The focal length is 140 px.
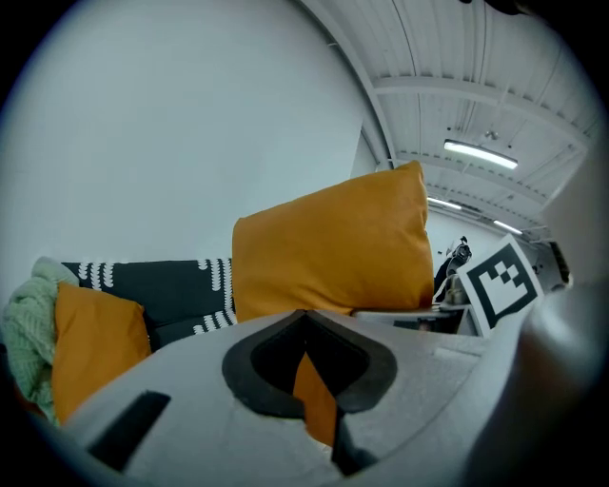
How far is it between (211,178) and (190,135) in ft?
0.762

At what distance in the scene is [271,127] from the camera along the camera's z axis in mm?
742

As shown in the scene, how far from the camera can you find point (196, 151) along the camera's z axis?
1.673 ft

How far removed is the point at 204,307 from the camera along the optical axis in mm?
657

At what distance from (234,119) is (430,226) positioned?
5.604 metres

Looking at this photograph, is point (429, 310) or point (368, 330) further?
point (429, 310)

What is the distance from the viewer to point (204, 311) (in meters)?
0.656

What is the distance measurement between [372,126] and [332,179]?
135.9 centimetres

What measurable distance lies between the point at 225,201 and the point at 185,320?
678 mm

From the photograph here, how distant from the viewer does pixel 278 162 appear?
0.870m

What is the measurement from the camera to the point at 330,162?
1269 millimetres

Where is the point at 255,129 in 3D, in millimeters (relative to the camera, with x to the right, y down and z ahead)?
(-286, -640, 679)

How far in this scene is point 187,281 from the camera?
58.7 cm

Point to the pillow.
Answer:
[333,246]

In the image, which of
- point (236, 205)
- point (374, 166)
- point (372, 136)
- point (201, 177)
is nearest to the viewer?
point (201, 177)

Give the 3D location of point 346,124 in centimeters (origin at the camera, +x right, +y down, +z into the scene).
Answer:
(44.7, -126.5, 126.7)

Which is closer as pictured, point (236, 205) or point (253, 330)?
point (253, 330)

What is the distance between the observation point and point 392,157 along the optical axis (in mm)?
2452
